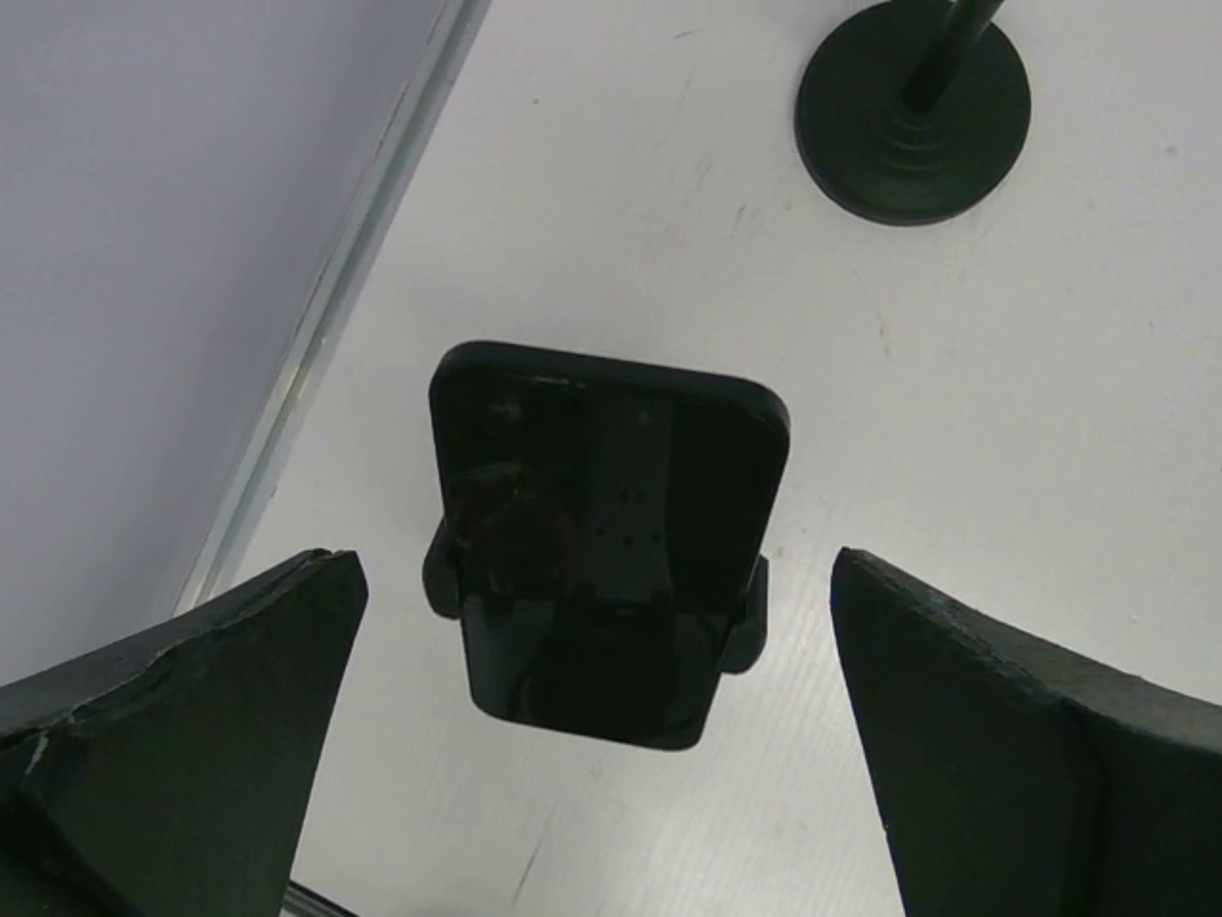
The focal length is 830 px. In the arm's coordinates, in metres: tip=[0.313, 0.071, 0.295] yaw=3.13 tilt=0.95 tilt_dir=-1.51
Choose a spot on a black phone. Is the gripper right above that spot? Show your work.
Black phone: at (600, 545)
Where the gripper would land: (609, 560)
Error right in the image ≈ -0.002 m
Error up in the image ≈ 0.004 m
Image right, in the arm's axes = (cos(yaw), sin(yaw)) = (cos(3.13), sin(3.13)) = (-1.000, 0.012)
Image up, in the arm's axes = (-sin(yaw), cos(yaw)) = (-0.012, -1.000)
Move = error right * image right + error up * image up = -0.002 * (-1.000, 0.012) + 0.004 * (-0.012, -1.000) = (0.002, -0.004) m
New position = tip + move = (0.313, 0.071) + (0.002, -0.004) = (0.315, 0.067) m
Length of the move = sqrt(0.002^2 + (-0.004)^2) = 0.004 m
Lined up (within 0.02 m)? 0.004 < 0.02, so yes
